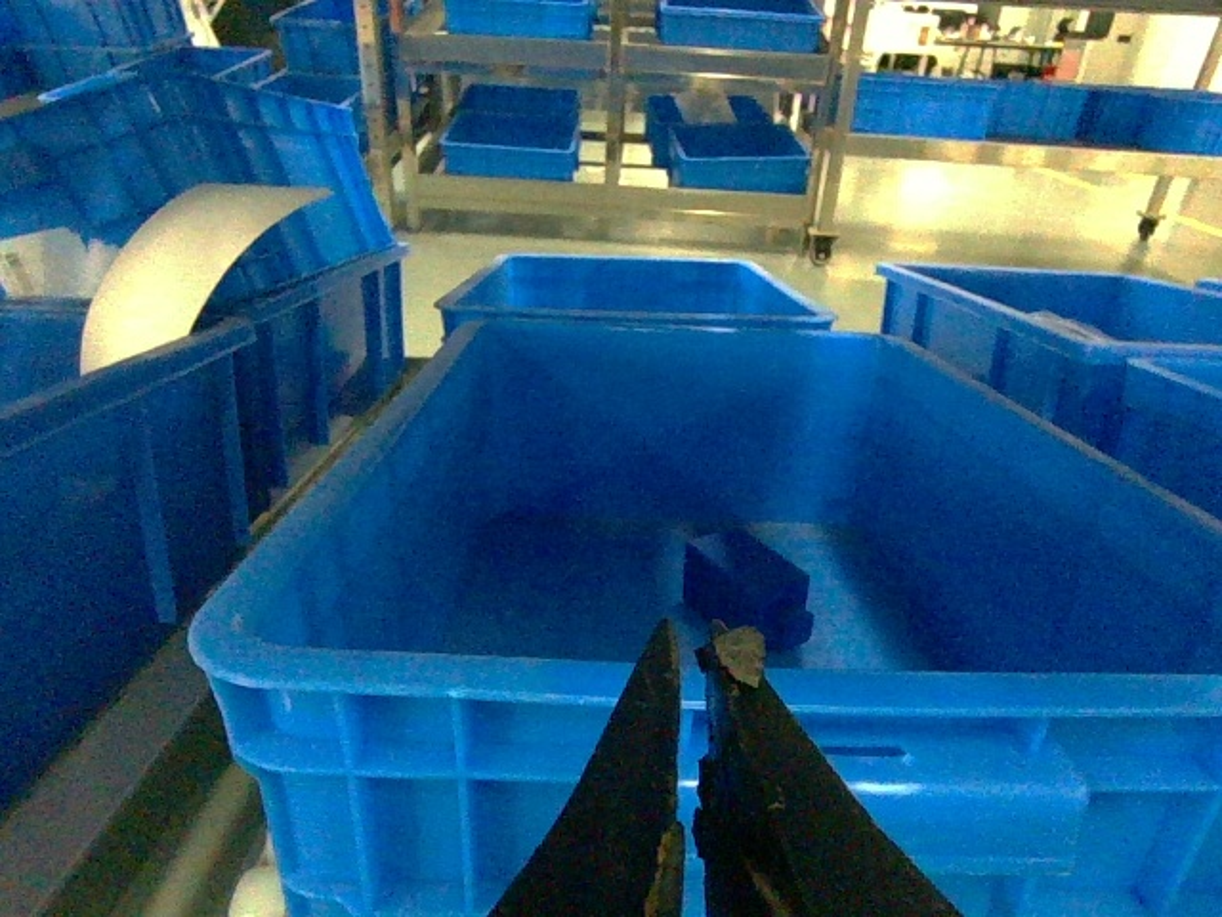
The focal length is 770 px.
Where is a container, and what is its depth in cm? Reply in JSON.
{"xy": [575, 287], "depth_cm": 99.5}
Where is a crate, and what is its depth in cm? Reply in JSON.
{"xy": [1054, 625], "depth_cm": 35.2}
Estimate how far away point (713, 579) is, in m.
0.477
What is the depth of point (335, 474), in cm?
28.2
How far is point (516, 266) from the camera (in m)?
0.981
